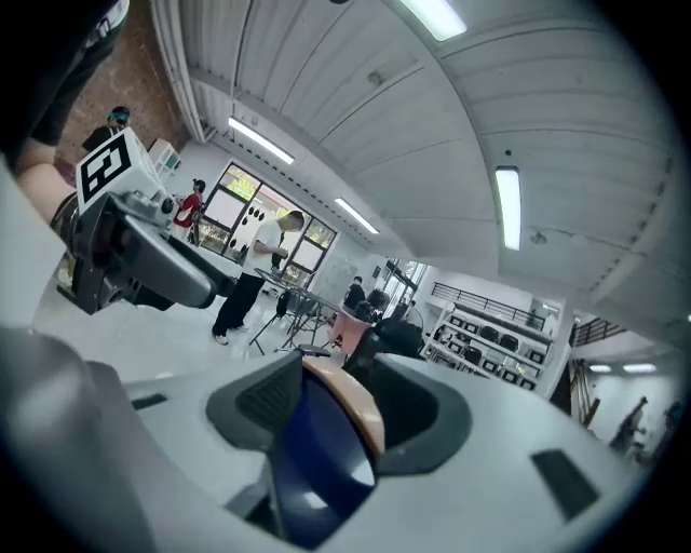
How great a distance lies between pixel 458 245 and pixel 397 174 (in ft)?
5.615

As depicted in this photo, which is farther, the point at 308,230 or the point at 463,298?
the point at 463,298

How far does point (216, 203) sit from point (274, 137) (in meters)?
2.115

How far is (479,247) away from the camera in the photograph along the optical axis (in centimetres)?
218.5

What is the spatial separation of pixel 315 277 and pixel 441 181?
11.838ft

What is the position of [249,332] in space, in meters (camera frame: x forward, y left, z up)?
(2.131, 1.269, -0.834)

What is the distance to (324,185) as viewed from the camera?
308.8 cm

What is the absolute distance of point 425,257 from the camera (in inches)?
143.68

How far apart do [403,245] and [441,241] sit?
3.568 ft

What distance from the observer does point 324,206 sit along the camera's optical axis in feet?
13.345

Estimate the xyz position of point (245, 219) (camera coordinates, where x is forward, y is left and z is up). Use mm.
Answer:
(3546, 2226, 1326)

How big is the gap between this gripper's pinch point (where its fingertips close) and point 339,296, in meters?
4.608

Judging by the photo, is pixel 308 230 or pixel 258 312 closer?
pixel 258 312

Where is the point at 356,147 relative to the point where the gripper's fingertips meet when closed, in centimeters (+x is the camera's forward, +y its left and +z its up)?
(169.7, -25.6, 170.7)

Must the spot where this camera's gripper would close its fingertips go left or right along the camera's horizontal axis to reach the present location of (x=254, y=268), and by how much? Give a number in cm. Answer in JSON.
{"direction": "left", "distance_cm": 86.6}

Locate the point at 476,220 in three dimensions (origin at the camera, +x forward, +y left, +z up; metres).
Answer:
(1.780, -1.902, 0.735)

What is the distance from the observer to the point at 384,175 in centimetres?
205.9

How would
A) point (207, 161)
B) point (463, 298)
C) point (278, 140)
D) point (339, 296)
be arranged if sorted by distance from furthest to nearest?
point (463, 298)
point (339, 296)
point (207, 161)
point (278, 140)

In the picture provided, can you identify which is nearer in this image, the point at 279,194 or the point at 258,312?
the point at 258,312

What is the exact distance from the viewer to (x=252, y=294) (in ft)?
5.876

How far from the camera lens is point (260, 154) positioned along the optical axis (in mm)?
2855

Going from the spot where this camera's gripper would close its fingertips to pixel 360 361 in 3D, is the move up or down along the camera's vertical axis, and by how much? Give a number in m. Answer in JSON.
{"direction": "down", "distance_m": 0.547}

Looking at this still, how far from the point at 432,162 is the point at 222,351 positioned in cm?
309.4

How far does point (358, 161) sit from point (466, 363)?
3.415 metres

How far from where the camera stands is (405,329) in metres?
0.959

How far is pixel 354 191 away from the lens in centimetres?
254.2

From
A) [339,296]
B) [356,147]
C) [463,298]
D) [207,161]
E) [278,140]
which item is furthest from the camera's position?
[463,298]
